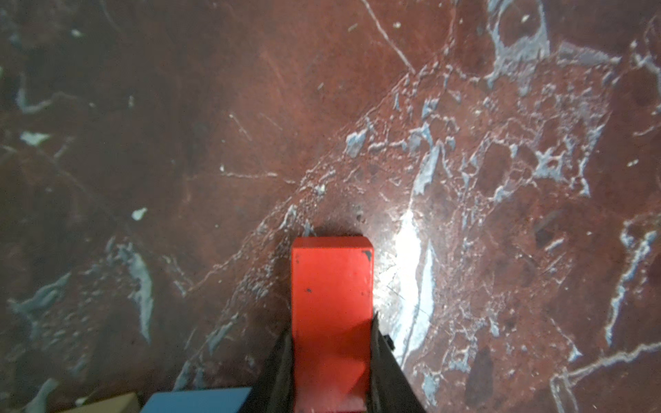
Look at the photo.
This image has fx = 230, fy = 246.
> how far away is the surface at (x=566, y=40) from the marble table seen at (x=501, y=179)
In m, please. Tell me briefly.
Estimated: 0.061 meters.
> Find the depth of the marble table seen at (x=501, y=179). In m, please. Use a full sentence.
The camera is 0.102 meters from the marble table seen at (x=501, y=179).
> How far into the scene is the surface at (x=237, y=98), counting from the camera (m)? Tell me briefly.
Close to 0.086 meters.
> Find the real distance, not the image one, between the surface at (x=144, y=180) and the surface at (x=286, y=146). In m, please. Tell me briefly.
It comes to 0.054 meters.
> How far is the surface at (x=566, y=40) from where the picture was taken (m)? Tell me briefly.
The depth is 0.098 meters.
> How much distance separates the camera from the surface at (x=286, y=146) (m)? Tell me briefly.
Close to 0.090 meters.
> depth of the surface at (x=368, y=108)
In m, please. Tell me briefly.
Maybe 0.092 meters.
